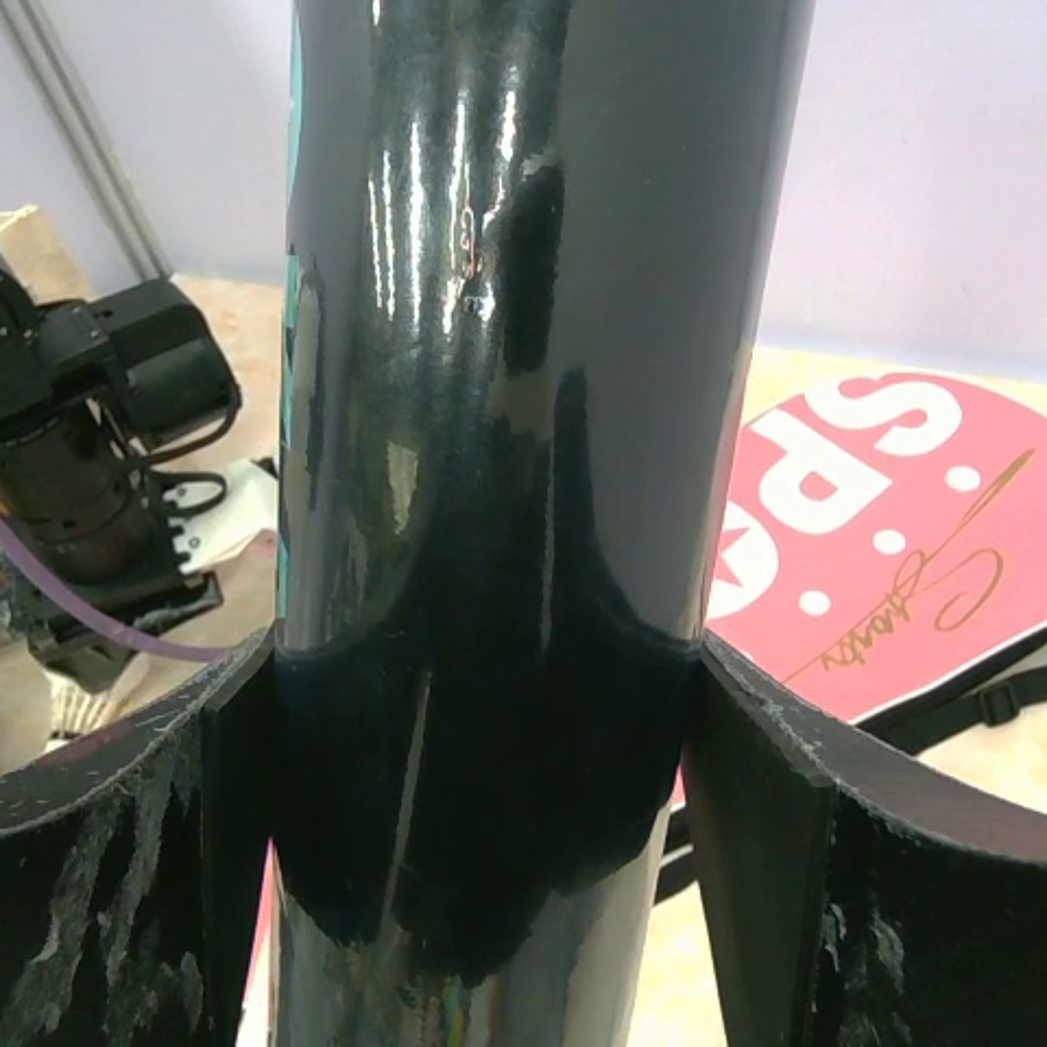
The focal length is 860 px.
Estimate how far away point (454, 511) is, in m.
0.095
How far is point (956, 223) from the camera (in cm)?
58.5
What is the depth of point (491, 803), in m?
0.106
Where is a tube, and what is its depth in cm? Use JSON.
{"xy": [535, 190], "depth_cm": 8.6}
